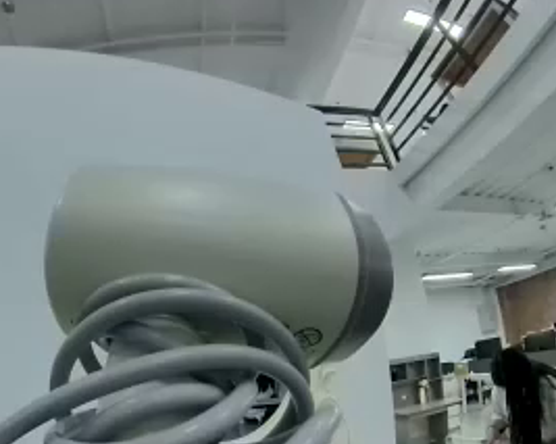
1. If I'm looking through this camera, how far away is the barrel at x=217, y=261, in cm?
10.6
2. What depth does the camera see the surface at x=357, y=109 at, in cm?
398.8
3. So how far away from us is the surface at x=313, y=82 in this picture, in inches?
209.4
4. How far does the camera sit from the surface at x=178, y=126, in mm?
1082
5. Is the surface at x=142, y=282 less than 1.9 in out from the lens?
nope
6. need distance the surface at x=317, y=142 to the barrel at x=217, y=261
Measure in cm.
117.6
